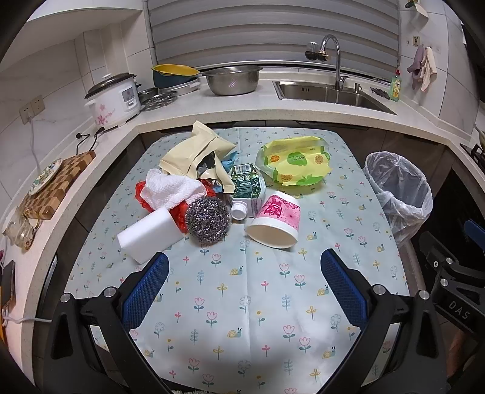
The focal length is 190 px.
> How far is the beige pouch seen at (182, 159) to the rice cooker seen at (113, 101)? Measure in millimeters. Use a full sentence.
The real-world distance between the beige pouch seen at (182, 159) and the rice cooker seen at (113, 101) is approximately 575 mm.
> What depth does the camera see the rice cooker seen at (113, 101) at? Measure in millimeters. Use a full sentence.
The distance between the lens and the rice cooker seen at (113, 101) is 556 mm.
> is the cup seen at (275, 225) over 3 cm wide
Yes.
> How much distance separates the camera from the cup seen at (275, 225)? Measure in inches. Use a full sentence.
Measured from the camera, the cup seen at (275, 225) is 10.3 in away.
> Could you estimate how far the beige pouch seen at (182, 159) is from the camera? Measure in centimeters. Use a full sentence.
The beige pouch seen at (182, 159) sits 32.7 cm from the camera.
